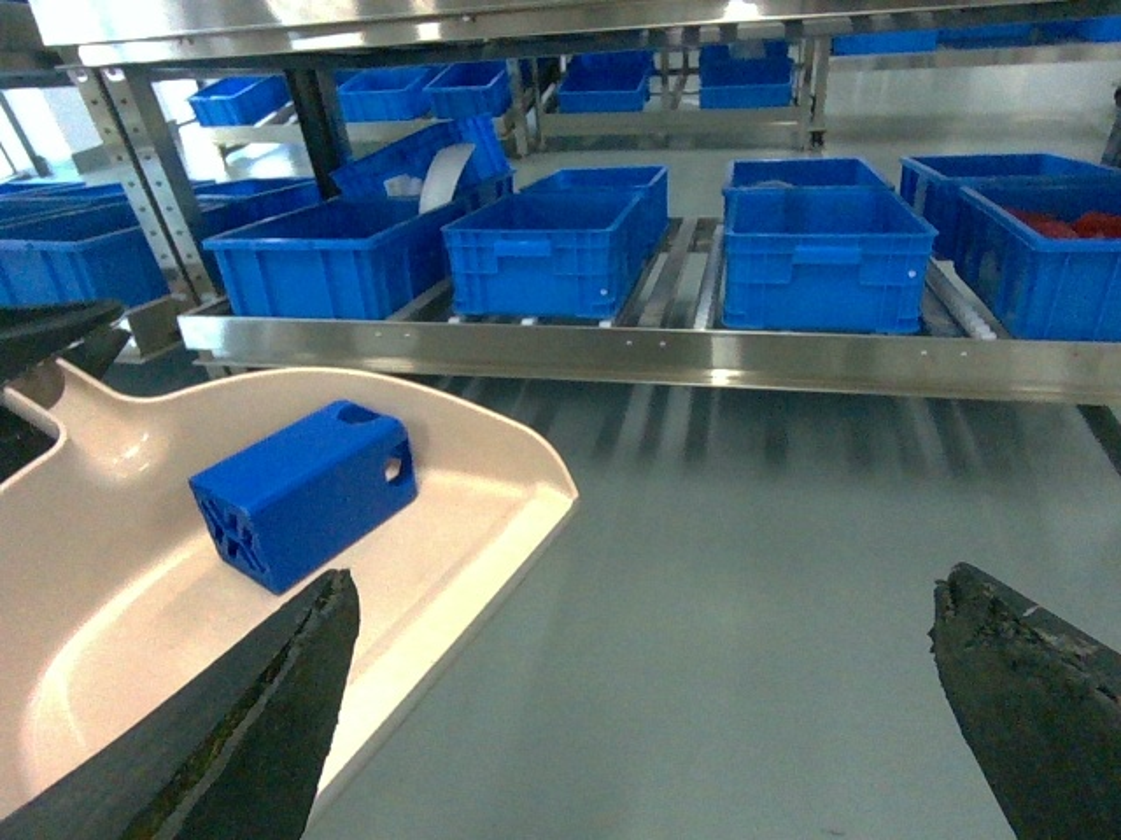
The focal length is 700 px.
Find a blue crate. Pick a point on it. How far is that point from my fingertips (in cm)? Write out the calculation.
Where the fingertips would meet: pixel (634, 592), depth ≈ 10.1 cm
Blue crate: pixel (831, 261), depth ≈ 109.7 cm
Forward = object depth − fingertip depth = 109.7 − 10.1 = 99.6 cm
Right of the fingertips ≈ 39.9 cm
Down from the fingertips ≈ -29.5 cm
Total distance = √(forward² + right² + down²) = √(99.6² + 39.9² + (-29.5)²) = 111.3 cm
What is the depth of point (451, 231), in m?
1.261
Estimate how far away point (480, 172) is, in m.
1.783
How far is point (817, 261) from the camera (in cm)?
110.2
